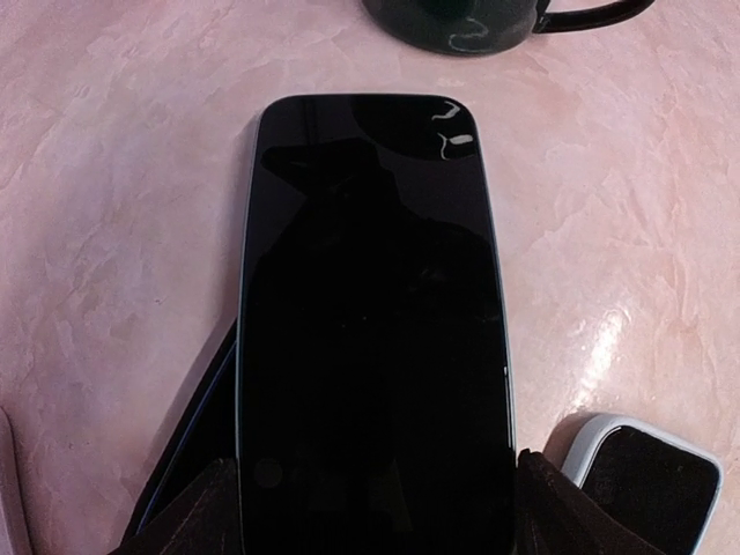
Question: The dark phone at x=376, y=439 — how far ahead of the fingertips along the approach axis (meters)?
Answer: Something like 0.006 meters.

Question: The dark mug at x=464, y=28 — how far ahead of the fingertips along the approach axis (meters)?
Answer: Something like 0.095 meters.

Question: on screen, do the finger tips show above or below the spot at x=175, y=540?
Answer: In the picture, the finger tips are above the spot at x=175, y=540.

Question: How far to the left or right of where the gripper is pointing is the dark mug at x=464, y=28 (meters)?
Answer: Roughly 0.034 meters right.

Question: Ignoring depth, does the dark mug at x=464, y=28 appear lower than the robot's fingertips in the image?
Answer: No.

